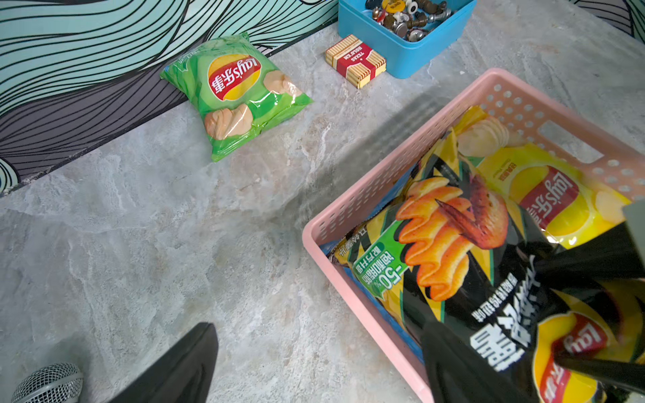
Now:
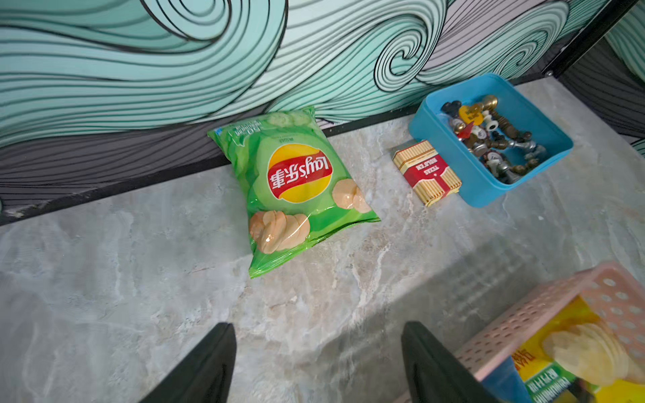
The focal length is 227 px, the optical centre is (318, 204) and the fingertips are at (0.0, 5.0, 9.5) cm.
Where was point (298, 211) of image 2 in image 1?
[239, 103]
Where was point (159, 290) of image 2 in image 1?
[152, 199]
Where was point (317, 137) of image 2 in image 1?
[247, 47]
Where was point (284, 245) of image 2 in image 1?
[234, 131]
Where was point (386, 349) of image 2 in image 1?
[335, 195]
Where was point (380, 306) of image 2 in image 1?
[327, 168]
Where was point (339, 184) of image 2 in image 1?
[268, 75]
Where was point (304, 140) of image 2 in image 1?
[235, 51]
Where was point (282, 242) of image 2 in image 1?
[232, 129]
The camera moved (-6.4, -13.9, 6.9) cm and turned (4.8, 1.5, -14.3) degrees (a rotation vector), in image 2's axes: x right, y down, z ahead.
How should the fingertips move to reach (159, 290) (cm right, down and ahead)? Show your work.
Match in image 1: (152, 199)
Lens distortion: small
Without the rotation = (152, 199) rotated by (-4.8, -1.5, 14.3) degrees = (148, 176)
Shift in y = 176 - 290 = -114 px
Pixels from centre = 176 - 204 = -28 px
Depth = (focal length × move down - pixels from centre × move ahead) / shift = (227 × (-13.9) - (-28) × 6.9) / (-114) = (-3155.3 - (-193.2)) / (-114) = -2962.1 / (-114) = 26.0 cm
Right of the camera ≈ -18.3 cm
Down from the camera ≈ 9.3 cm
From the fingertips = (right, down, depth) - fingertips = (-18.3, 9.3, 26.0) - (0.0, 5.0, 9.5) = (-18.3, 4.3, 16.5) cm
Is that point where the fingertips would close? no
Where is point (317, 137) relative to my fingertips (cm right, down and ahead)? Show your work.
Match in image 1: (247, 47)
Lens distortion: small, but non-square pixels can throw off triangulation
Depth ≈ 30.7 cm
Right of the camera ≈ -0.1 cm
Down from the camera ≈ -8.6 cm
From the fingertips = (right, down, depth) - fingertips = (-0.1, -8.6, 30.7) - (0.0, 5.0, 9.5) = (-0.1, -13.6, 21.2) cm
Is that point where the fingertips would close? no
